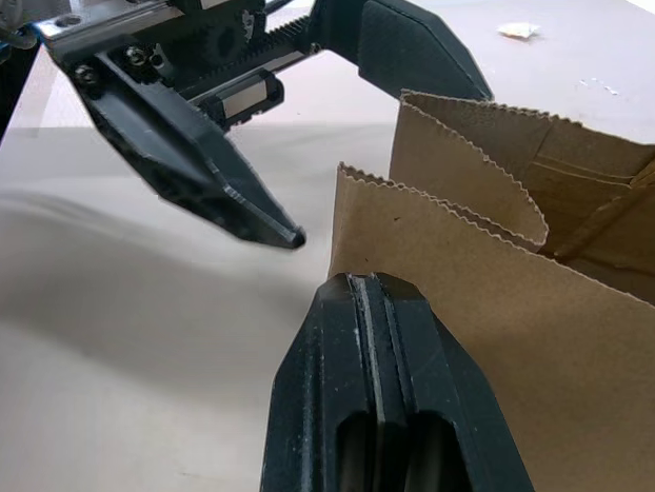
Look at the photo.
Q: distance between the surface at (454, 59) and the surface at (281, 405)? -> 11.8 cm
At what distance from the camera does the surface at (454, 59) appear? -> 13.0 cm
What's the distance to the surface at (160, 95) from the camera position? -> 10.5 cm
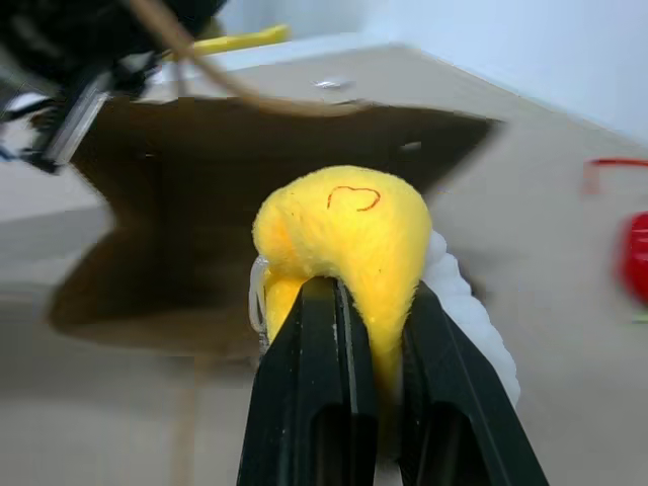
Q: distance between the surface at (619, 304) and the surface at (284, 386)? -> 31.9 cm
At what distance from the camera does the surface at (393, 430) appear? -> 6.6 cm
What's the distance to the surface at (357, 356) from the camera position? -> 6.1 cm
